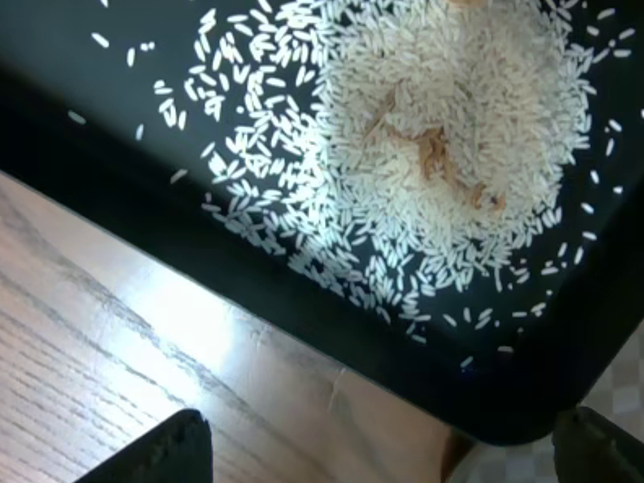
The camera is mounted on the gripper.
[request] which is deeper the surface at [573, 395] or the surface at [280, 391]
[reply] I'd go with the surface at [280, 391].
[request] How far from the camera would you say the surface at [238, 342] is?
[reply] Around 21.7 cm.
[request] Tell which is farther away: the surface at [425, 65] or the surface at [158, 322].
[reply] The surface at [158, 322], it's more distant.
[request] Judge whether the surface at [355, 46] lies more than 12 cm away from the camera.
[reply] Yep.
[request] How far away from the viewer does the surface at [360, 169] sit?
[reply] The depth is 19.6 cm.
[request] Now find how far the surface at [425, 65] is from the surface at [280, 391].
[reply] It's about 14.1 cm.
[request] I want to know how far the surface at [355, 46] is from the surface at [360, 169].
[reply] The distance is about 4.4 cm.
